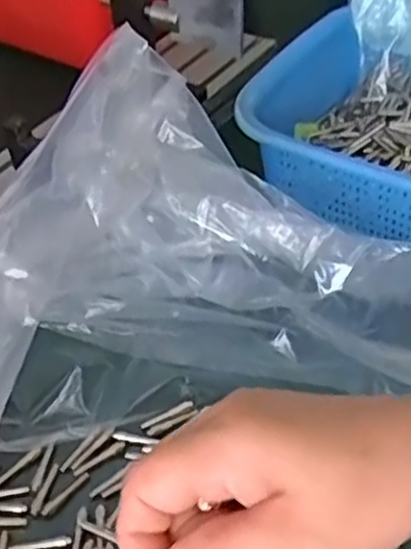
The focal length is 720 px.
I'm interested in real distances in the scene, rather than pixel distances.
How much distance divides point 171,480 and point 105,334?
150 mm

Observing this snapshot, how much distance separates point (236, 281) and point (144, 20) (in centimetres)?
28.4

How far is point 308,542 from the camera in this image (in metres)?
0.230

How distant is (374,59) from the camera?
0.556 metres

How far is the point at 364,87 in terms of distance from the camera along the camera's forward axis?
55.5 centimetres

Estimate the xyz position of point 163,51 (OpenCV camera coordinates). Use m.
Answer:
(-0.031, -0.169, 0.571)

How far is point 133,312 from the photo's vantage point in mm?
376

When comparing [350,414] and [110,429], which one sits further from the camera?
[110,429]

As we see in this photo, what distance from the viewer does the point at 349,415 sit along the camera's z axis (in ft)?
0.790

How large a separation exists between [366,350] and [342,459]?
0.474ft

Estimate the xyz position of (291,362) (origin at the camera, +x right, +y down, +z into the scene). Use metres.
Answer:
(0.046, 0.048, 0.382)

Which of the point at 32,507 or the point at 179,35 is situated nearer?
the point at 32,507

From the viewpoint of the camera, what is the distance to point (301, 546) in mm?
230

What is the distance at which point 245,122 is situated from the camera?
0.448 meters

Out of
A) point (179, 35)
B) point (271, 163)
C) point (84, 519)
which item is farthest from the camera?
point (179, 35)

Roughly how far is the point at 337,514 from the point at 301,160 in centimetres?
24.4

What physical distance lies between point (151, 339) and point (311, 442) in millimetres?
165

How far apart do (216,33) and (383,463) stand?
381 millimetres

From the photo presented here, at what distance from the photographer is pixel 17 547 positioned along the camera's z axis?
0.322 metres

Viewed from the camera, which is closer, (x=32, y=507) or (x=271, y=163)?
(x=32, y=507)

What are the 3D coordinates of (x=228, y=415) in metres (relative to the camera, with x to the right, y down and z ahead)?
(0.008, 0.049, 0.243)

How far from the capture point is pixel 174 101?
0.377m

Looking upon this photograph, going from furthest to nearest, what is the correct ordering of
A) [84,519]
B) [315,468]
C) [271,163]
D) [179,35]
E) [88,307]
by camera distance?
1. [179,35]
2. [271,163]
3. [88,307]
4. [84,519]
5. [315,468]
